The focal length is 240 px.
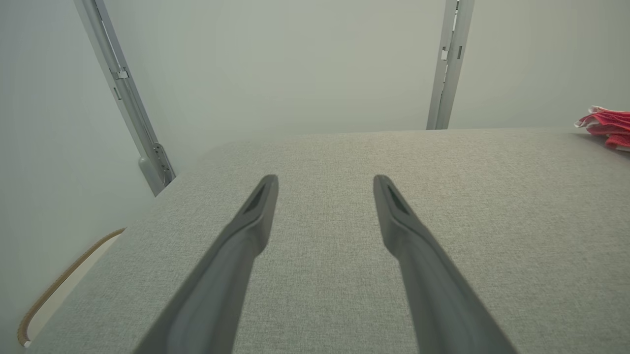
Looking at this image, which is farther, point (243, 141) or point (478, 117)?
point (478, 117)

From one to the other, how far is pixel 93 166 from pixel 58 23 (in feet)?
1.110

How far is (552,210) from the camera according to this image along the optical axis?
0.268 meters

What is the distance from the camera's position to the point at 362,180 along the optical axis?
347 millimetres

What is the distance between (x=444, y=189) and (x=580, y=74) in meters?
0.798

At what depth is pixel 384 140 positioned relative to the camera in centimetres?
46.5

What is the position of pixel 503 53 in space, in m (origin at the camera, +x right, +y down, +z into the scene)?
(0.549, -0.337, 0.677)

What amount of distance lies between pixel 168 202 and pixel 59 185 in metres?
0.379

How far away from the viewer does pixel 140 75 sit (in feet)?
2.514

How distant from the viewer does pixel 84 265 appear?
544mm

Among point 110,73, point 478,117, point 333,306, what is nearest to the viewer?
point 333,306

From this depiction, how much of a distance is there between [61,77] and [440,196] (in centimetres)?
80.5

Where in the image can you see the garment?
(605,125)

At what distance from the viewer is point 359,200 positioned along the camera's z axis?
31.2 cm

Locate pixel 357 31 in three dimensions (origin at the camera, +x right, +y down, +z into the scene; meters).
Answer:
(0.120, -0.391, 0.675)

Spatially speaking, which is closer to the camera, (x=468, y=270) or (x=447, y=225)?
(x=468, y=270)

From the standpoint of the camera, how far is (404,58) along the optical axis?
70.5cm

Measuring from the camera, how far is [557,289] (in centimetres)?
19.9
